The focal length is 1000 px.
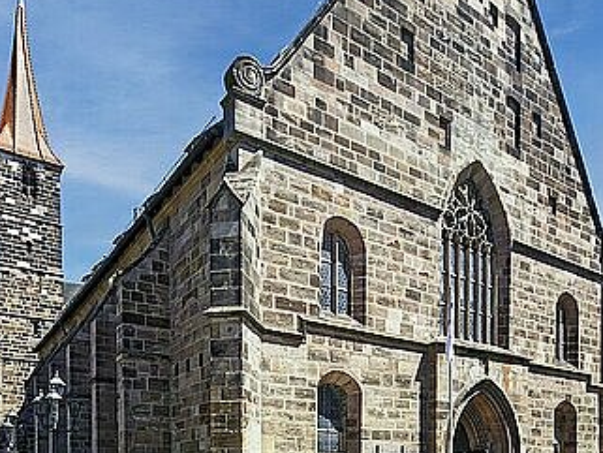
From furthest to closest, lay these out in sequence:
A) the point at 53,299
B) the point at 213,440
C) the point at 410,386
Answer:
the point at 53,299 > the point at 410,386 > the point at 213,440

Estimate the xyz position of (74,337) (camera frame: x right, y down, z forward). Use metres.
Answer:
(-6.07, 2.95, 26.80)

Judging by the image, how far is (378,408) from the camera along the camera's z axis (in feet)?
70.9

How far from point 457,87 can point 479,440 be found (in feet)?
29.7

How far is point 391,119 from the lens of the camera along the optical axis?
22742mm

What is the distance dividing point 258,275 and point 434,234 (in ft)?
19.7

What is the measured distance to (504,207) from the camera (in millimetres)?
26254

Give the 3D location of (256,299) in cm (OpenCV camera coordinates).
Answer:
(-86, 139, 1908)

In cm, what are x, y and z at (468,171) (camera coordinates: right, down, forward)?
(428, -140, 2548)

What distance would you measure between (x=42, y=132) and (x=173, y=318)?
2935cm

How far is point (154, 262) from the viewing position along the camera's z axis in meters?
23.0

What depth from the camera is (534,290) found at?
27.3 m

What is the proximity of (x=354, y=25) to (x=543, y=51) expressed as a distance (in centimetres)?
987

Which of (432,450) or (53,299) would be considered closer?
(432,450)

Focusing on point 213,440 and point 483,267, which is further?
point 483,267

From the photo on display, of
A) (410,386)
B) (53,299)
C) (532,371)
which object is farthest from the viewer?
(53,299)

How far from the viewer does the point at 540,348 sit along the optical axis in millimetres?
27320

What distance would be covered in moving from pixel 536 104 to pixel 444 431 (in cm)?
1081

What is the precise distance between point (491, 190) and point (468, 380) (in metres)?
5.14

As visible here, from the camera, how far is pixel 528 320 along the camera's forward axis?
27.0m

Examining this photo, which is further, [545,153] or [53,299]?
[53,299]

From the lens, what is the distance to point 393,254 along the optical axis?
2245cm

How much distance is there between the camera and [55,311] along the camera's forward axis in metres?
46.3
